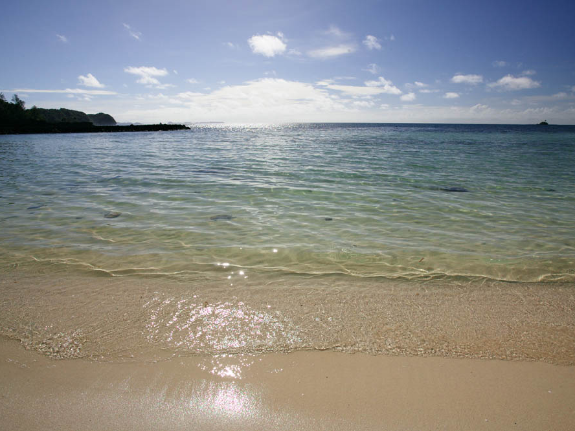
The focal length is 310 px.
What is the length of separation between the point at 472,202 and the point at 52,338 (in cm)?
919

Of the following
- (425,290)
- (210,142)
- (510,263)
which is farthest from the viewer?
(210,142)

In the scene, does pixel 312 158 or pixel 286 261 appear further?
pixel 312 158

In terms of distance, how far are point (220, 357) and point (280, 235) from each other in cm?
339

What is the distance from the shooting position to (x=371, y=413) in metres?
2.07

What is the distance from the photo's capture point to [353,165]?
15.8 meters

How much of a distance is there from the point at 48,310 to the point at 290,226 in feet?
13.2

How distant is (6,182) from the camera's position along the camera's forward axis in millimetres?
11647

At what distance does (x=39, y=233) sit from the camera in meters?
6.12

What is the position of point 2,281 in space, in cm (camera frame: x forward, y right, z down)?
(415, -364, 85)

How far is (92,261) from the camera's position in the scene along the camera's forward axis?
4856mm

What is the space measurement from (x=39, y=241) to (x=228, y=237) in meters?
3.28

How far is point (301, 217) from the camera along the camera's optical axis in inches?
278

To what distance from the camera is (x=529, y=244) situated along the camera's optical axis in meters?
5.46

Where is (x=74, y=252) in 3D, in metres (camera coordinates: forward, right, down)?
(5.17, -3.42, 0.60)

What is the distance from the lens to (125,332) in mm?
3012

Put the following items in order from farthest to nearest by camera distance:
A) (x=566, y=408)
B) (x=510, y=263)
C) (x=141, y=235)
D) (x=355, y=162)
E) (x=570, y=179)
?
(x=355, y=162) → (x=570, y=179) → (x=141, y=235) → (x=510, y=263) → (x=566, y=408)

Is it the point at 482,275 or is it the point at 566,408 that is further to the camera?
the point at 482,275

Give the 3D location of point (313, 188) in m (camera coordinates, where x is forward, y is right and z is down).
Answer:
(10.15, 0.84, -0.87)

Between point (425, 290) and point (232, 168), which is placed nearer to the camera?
point (425, 290)

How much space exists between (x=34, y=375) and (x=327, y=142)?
34462 millimetres

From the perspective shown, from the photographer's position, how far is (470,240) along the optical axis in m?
5.63

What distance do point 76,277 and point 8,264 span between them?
53.4 inches
